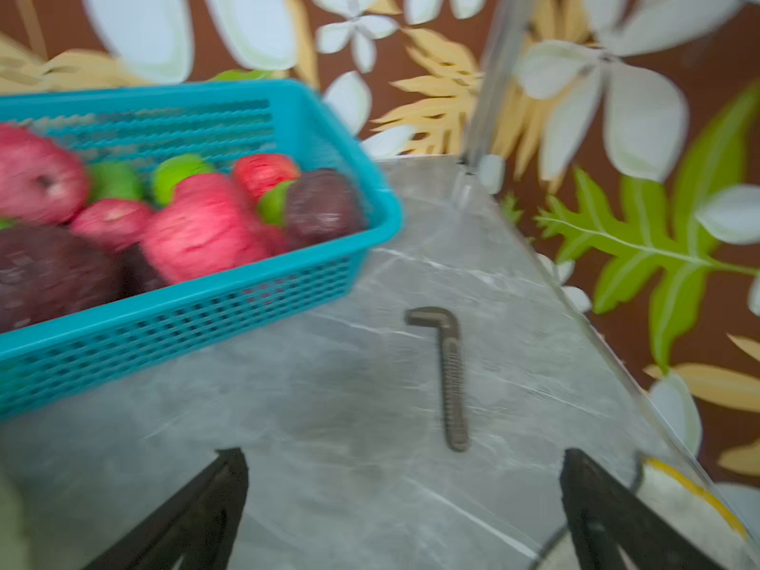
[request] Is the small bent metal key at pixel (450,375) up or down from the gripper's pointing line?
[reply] down
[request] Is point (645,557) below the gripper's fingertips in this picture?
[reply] yes
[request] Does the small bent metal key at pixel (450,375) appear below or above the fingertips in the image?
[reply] above
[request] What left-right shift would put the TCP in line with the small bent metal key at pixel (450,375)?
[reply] 1.6 inches right
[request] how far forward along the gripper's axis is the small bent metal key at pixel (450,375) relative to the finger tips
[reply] ~6.2 inches
